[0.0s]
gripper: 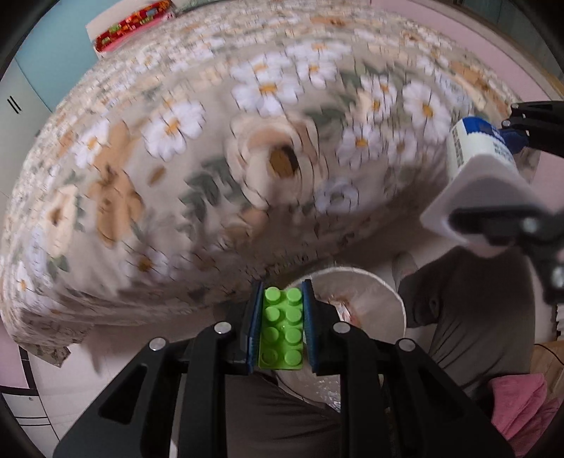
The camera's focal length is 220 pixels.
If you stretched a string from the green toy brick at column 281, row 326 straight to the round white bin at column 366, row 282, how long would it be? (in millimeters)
Just about 320 mm.
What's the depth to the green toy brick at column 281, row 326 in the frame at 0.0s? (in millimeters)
98 mm, roughly.
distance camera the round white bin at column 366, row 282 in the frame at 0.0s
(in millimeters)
Maybe 375 mm.
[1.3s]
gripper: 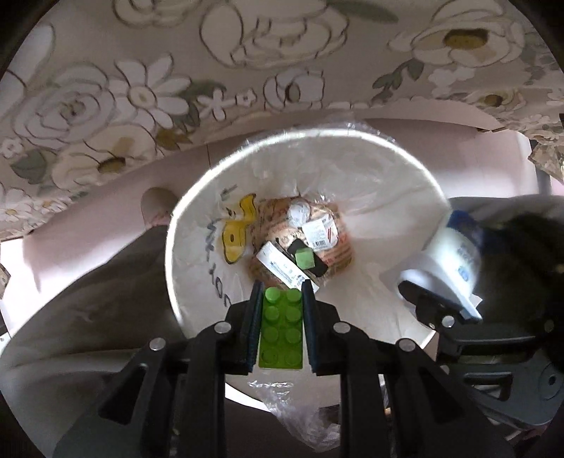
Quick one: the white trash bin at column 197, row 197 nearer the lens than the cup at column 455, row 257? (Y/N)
N
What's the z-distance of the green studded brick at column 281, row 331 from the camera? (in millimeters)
97 mm or so.
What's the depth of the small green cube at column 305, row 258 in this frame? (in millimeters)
Roughly 367 mm from the viewpoint.
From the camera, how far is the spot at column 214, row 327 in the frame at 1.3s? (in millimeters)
Roughly 77 mm from the viewpoint.
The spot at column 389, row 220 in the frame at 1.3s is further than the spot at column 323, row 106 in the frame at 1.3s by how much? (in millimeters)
102 mm farther.
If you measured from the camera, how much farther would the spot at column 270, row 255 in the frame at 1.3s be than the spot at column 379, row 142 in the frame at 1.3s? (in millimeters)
by 235 mm
